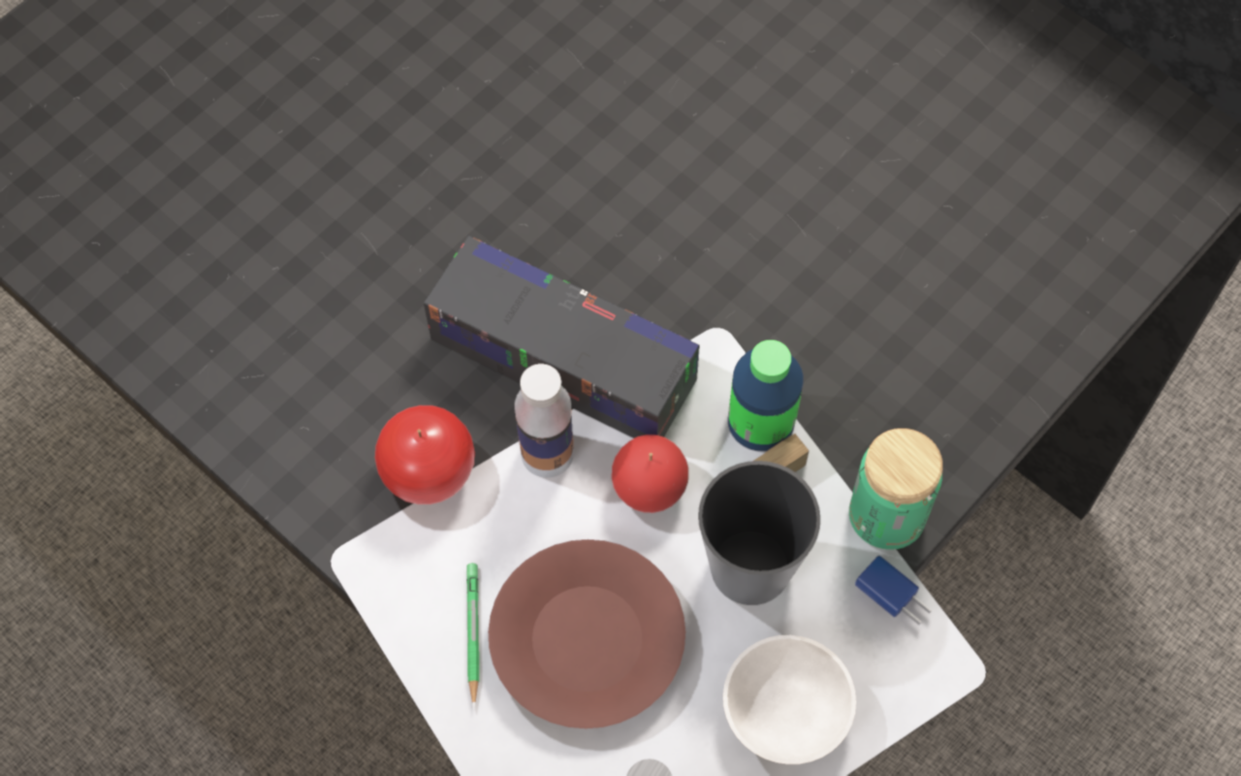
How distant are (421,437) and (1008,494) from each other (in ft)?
3.87

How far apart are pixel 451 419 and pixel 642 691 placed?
0.845 feet

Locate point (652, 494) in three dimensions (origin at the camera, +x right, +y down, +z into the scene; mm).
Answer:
(25, 82, 1435)

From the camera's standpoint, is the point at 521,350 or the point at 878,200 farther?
the point at 878,200

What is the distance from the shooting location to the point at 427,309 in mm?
1496

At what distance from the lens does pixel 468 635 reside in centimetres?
142.7

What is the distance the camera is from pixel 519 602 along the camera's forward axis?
1432 mm

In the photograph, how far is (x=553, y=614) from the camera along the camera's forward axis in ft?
4.71

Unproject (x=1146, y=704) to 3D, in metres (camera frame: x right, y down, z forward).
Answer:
(0.648, 0.390, 2.280)

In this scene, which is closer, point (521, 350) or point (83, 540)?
point (521, 350)

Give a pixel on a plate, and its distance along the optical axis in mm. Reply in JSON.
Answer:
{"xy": [587, 633], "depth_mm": 1430}

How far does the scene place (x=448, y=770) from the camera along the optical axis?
2247 mm

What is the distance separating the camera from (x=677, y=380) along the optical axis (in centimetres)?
145.7

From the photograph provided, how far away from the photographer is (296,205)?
160.5 centimetres

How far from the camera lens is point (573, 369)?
1.46 m

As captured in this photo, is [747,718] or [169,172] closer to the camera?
[747,718]

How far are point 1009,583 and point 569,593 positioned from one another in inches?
41.51

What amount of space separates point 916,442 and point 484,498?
13.72 inches
